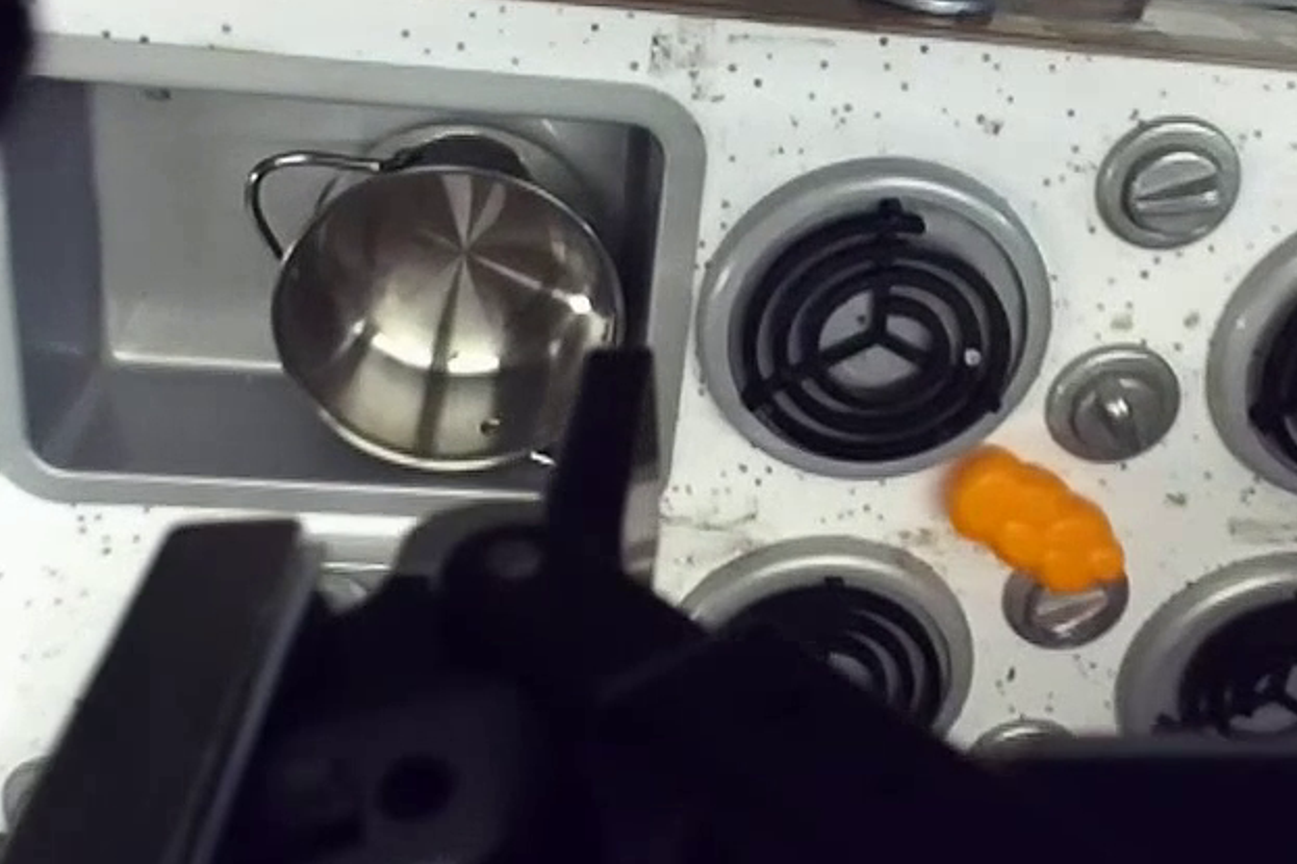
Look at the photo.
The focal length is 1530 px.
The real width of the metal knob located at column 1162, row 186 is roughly 0.05 meters.
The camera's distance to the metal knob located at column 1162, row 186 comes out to 0.56 meters.
